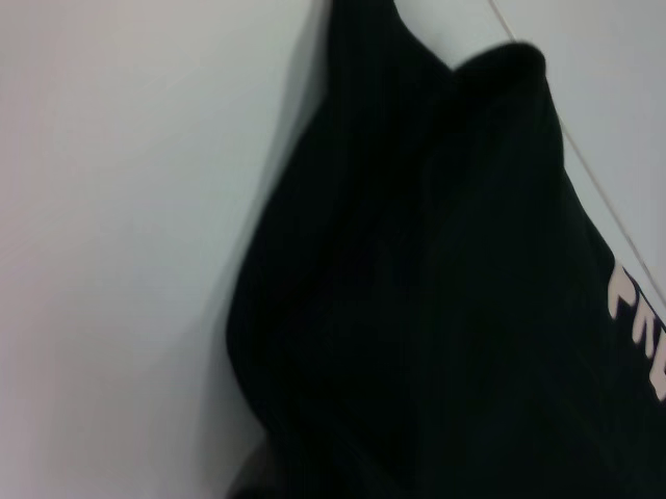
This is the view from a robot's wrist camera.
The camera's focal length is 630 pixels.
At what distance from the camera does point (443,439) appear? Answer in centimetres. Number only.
20.5
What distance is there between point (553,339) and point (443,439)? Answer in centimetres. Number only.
8.8
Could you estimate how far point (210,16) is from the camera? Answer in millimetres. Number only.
179
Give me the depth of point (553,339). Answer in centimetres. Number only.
26.8
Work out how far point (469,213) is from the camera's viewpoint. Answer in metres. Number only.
0.206
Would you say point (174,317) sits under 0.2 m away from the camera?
yes
